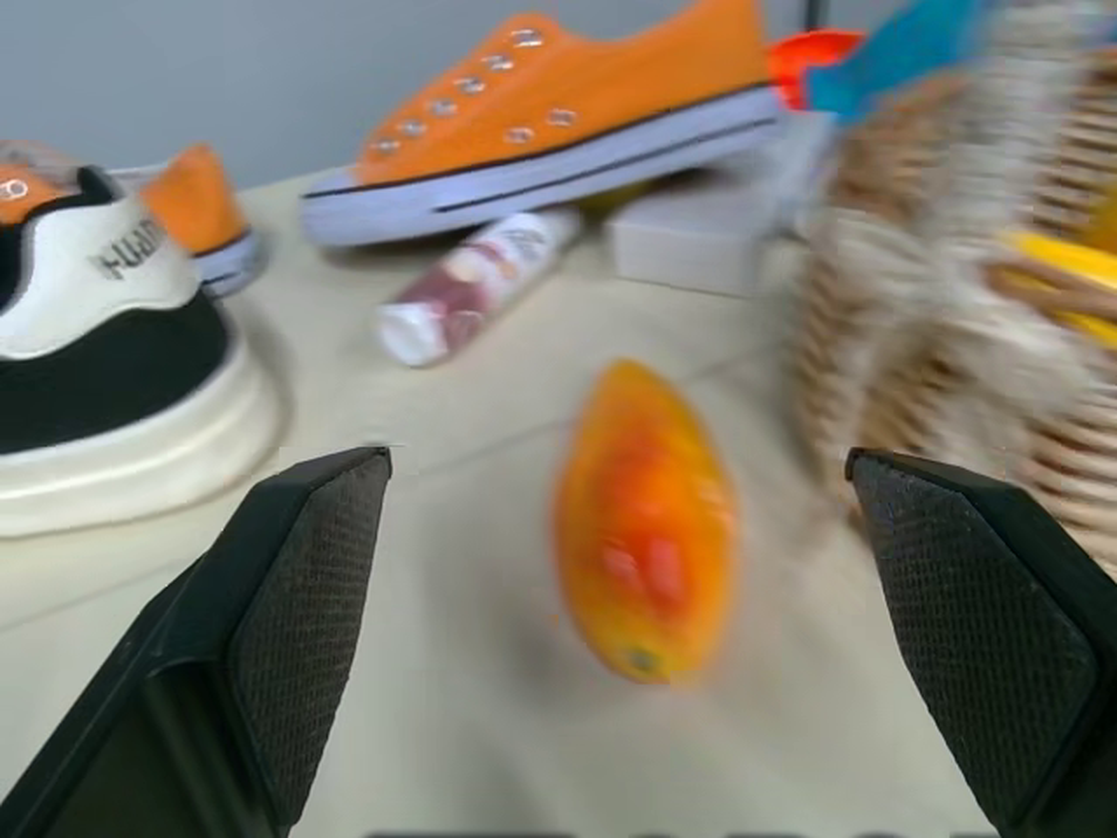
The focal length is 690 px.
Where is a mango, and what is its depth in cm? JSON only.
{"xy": [644, 519], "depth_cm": 17.8}
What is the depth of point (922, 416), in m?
0.175
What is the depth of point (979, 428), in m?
0.159
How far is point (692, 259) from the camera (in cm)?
34.1
